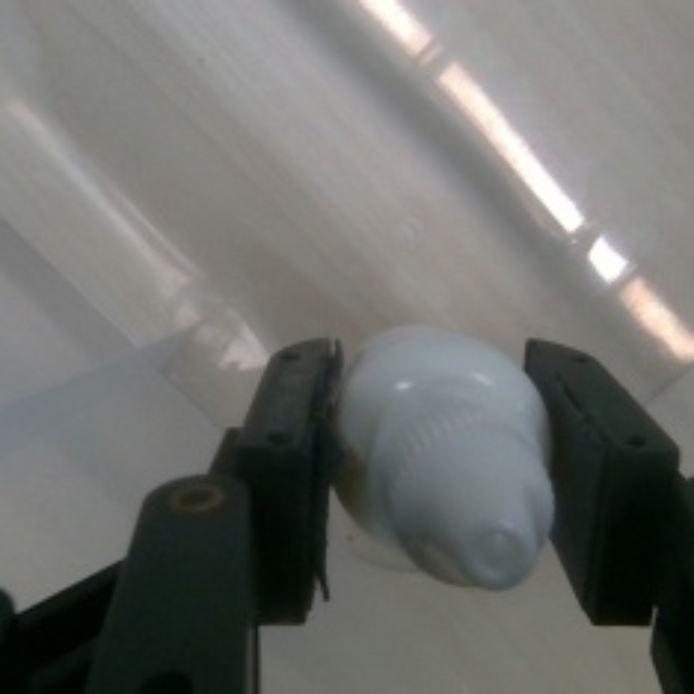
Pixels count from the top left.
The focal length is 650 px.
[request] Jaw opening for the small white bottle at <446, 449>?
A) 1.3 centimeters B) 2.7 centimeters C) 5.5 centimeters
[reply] B) 2.7 centimeters
